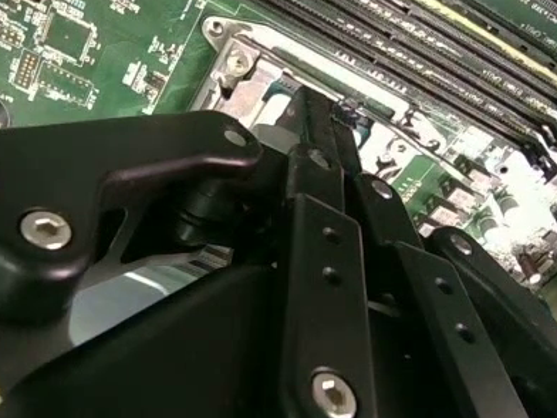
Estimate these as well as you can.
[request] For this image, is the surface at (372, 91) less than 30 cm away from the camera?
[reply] Yes.
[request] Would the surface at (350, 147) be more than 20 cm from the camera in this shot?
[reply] No.
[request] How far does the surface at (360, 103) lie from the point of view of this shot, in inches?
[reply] 8.1 in, roughly.
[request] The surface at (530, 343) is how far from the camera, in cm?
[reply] Looks like 10.0 cm.
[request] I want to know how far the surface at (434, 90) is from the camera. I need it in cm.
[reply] About 19.8 cm from the camera.
